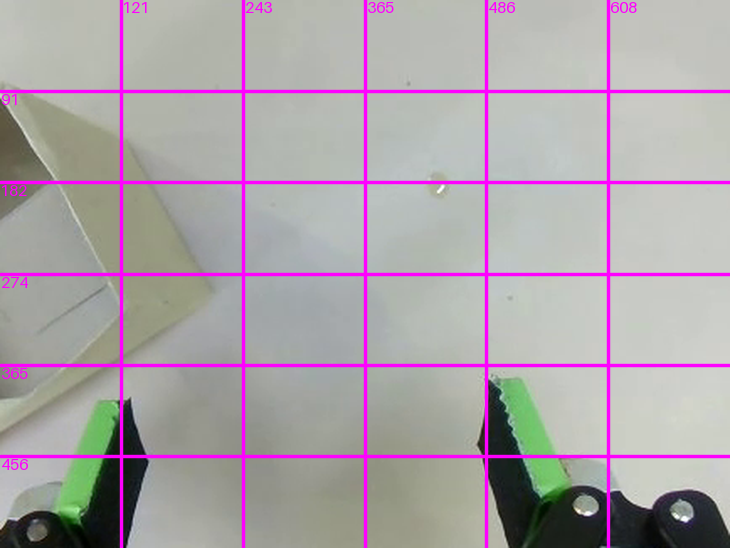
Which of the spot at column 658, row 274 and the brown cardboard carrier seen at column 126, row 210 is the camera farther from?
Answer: The spot at column 658, row 274.
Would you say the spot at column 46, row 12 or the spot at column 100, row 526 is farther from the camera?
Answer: The spot at column 46, row 12.
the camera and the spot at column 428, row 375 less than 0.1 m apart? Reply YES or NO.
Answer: NO.
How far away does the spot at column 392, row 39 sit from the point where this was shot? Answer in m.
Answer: ~0.240 m.
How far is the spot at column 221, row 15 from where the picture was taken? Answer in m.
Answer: ~0.243 m.
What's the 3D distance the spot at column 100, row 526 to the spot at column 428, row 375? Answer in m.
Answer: ~0.153 m.
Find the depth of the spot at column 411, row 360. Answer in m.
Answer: ~0.237 m.
